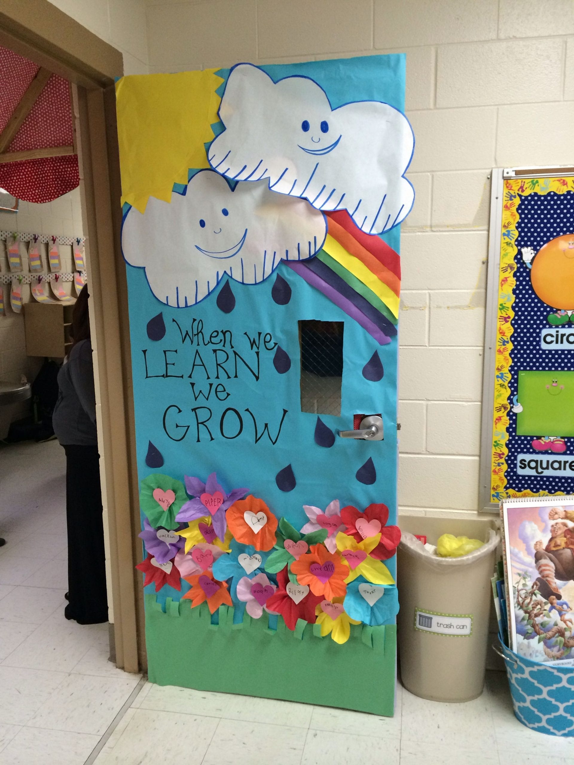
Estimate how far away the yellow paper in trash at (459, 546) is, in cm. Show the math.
Edges: (438, 538), (482, 545)
Real size ≈ 14.8 cm
Apparent size = √((482 - 438)² + (545 - 538)²) = 45 px
Focal length ≈ 610 px
Distance = focal length · real size / apparent size = 610 · 14.8 / 45 = 200.6 cm
